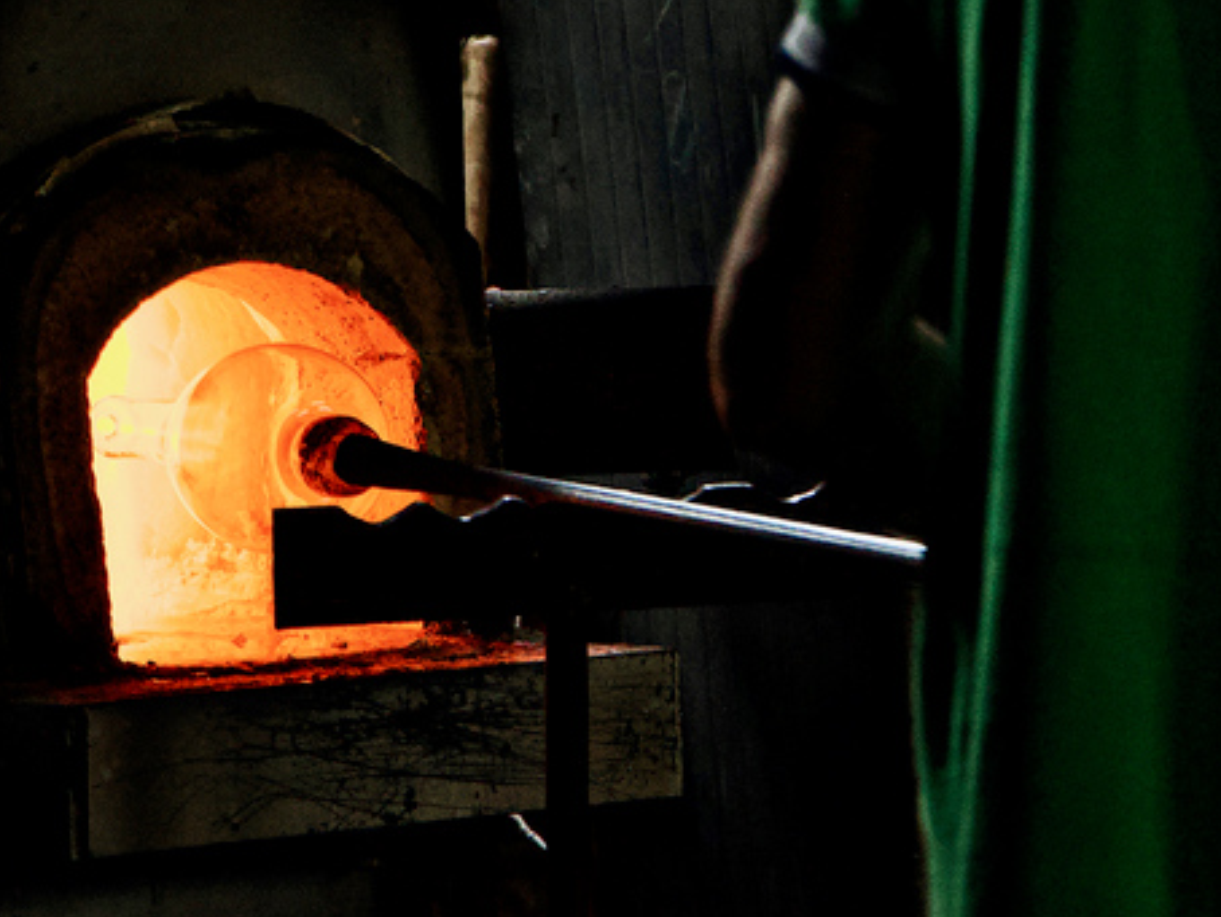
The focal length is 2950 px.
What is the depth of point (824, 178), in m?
1.589
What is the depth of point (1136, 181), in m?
1.528
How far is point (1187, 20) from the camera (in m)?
1.529
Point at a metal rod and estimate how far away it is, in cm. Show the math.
Pixel: (493, 482)
Edge pixels: (305, 450), (923, 552)
Apparent size = √((923 − 305)² + (552 − 450)²) = 626 px
Real size ≈ 55.0 cm
Distance from the camera = focal length × real size / apparent size = 2950 × 55.0 / 626 = 259.2 cm
